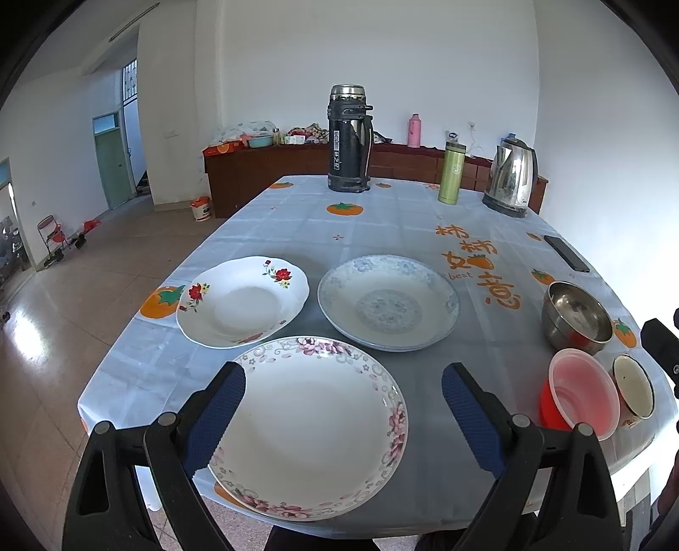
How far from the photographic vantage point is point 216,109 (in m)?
2.244

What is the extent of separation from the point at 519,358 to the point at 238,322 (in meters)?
0.349

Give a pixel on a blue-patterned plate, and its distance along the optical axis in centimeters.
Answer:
(388, 302), 33.4 centimeters

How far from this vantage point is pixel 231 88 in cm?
211.5

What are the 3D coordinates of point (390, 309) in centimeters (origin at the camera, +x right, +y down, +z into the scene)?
(6.1, 2.2, 32.5)

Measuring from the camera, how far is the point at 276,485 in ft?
0.515

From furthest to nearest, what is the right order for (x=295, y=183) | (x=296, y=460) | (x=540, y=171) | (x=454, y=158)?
1. (x=540, y=171)
2. (x=295, y=183)
3. (x=454, y=158)
4. (x=296, y=460)

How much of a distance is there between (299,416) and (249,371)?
2.63 inches

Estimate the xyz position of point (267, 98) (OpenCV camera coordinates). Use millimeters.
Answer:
(-820, -2127, 2192)

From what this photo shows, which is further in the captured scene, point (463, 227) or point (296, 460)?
point (463, 227)

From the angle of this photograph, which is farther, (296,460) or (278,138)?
(278,138)

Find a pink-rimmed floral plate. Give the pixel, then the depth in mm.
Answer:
(312, 428), 203 mm

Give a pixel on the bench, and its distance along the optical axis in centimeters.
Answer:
[382,221], 56.0 centimeters

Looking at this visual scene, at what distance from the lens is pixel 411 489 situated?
0.159 meters

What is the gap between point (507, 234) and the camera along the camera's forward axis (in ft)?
1.781

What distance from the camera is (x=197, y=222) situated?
270.5 cm

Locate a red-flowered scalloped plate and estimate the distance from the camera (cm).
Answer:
[243, 301], 33.6 cm

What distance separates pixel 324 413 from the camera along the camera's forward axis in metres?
0.215

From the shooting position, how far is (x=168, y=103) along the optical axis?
2.163 m

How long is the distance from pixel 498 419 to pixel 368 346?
0.612 feet

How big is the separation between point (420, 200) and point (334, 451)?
68.8cm
